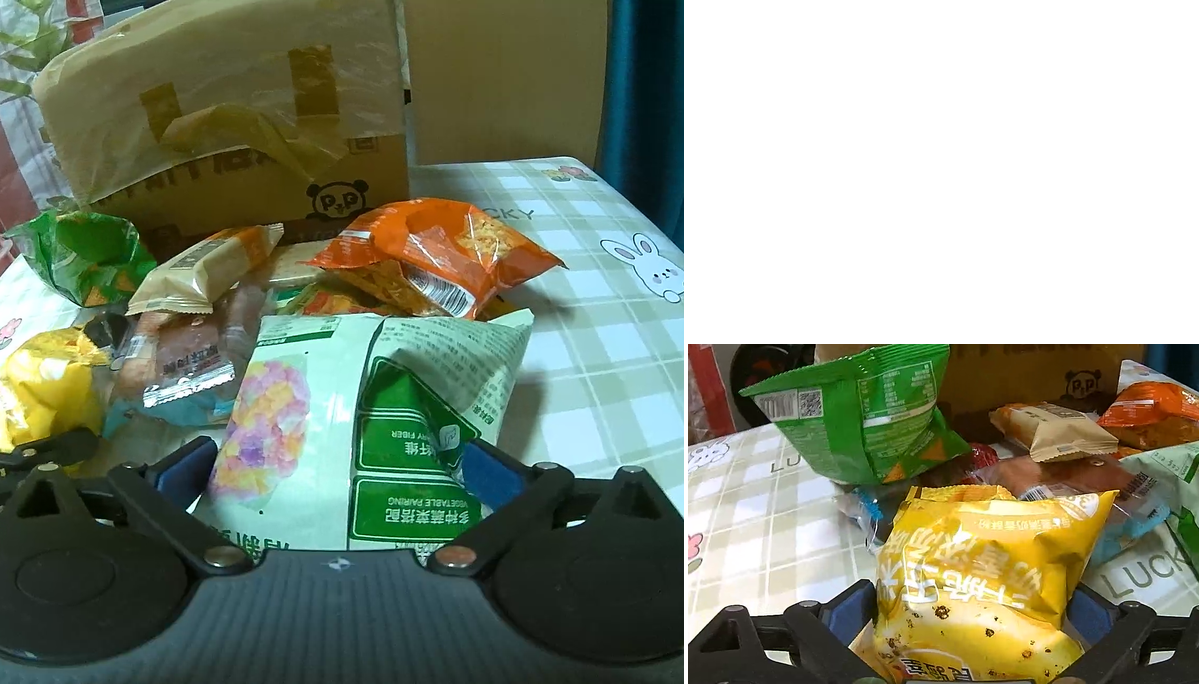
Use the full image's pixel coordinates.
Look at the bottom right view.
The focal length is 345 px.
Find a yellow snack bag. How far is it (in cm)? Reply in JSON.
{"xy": [990, 570], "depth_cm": 12.0}
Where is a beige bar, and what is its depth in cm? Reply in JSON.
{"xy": [1059, 435], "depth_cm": 20.9}
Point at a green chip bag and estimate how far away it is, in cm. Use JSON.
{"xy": [863, 416], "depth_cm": 18.6}
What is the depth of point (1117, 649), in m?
0.071
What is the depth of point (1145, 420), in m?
0.267
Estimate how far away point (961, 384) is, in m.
0.287
